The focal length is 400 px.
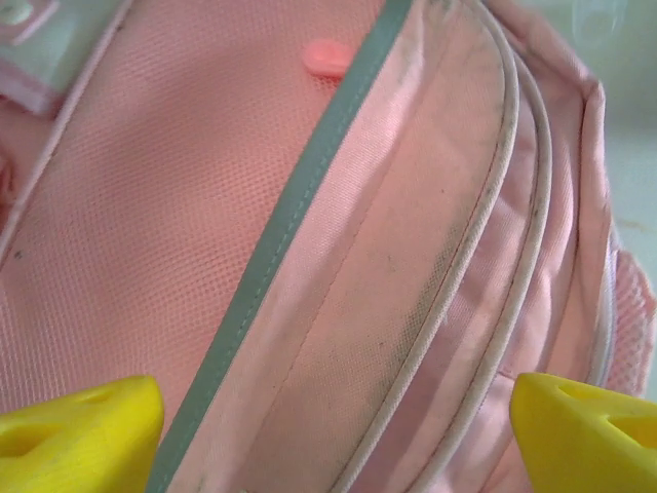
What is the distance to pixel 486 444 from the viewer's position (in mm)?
154

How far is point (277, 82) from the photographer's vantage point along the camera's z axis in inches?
5.34

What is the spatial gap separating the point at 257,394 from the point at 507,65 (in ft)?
0.43

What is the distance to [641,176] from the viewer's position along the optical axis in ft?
0.77

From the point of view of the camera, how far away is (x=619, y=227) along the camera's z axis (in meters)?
0.23

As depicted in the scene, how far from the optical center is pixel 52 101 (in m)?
0.15

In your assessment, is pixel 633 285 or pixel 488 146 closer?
pixel 488 146

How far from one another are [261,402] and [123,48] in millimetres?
134

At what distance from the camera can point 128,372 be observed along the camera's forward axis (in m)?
0.13

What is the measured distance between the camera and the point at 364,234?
0.416ft

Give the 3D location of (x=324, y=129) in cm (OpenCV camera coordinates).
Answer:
(-0.1, -3.6, 12.9)

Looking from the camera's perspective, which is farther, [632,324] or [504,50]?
[632,324]

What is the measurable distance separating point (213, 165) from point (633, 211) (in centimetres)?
23.8

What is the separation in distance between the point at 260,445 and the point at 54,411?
6.8 centimetres

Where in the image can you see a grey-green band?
(297, 205)

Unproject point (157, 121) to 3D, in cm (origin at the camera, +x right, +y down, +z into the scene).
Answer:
(-6.0, -4.3, 14.0)

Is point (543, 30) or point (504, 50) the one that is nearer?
point (504, 50)

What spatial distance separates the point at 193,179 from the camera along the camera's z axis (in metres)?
0.14
